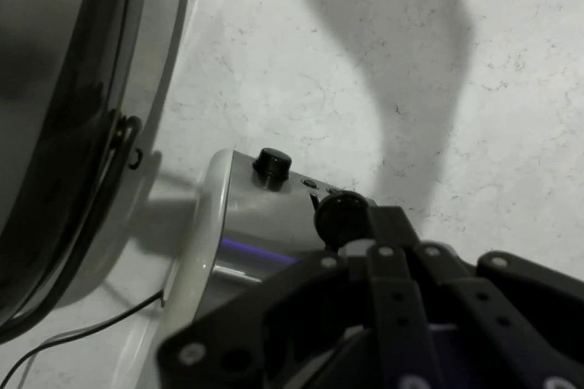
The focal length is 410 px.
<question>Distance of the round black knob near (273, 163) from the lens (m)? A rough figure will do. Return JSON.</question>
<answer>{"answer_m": 0.30}</answer>
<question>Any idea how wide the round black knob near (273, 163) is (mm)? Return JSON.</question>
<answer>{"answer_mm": 25}</answer>
